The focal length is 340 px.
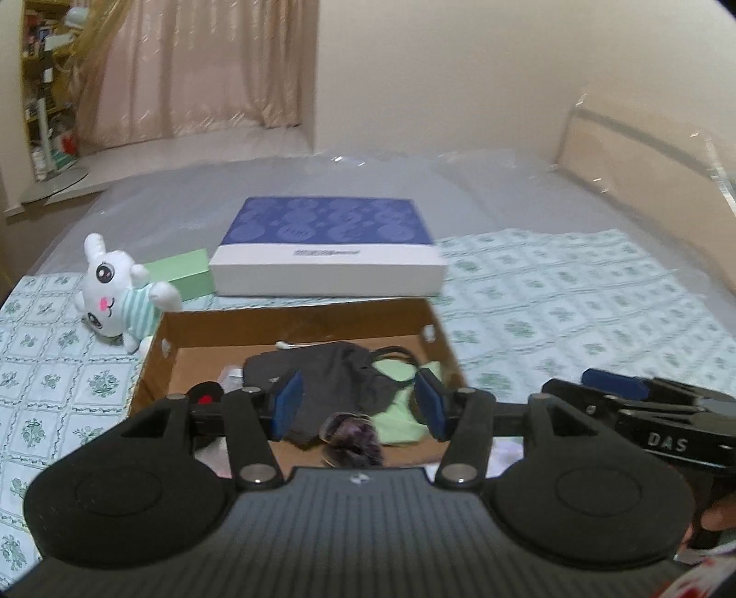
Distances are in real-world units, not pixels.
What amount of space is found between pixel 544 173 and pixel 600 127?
16.67 inches

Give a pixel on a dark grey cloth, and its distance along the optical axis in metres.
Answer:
(336, 377), 0.362 metres

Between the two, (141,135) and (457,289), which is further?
(141,135)

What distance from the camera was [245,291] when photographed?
1.645 feet

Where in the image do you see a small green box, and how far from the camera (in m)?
(181,271), 0.487 m

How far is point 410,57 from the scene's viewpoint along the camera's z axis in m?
1.061

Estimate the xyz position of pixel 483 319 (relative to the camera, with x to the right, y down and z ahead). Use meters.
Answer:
(0.187, 0.043, 0.490)

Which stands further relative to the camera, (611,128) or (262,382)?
(611,128)

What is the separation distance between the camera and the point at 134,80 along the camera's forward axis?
4.413 ft

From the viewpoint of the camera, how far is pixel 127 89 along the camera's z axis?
1.365 meters

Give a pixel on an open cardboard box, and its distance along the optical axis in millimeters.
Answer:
(285,328), 417 millimeters

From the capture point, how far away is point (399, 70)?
108.8 centimetres

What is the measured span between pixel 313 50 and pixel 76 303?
1129 mm

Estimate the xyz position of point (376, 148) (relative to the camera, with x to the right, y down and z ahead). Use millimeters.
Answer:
(67, -554, 1257)

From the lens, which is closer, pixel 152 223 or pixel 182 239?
pixel 182 239

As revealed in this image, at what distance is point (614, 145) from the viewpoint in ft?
3.619

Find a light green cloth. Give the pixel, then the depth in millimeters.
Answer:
(398,426), 334 millimeters

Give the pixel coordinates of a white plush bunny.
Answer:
(122,292)

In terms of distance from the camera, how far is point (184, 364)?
39.0cm

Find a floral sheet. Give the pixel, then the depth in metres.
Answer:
(574,295), 0.548 metres

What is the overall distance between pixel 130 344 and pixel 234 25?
1828mm

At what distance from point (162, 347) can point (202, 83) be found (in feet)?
5.847

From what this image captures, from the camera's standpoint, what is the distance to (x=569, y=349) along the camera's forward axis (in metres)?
0.439
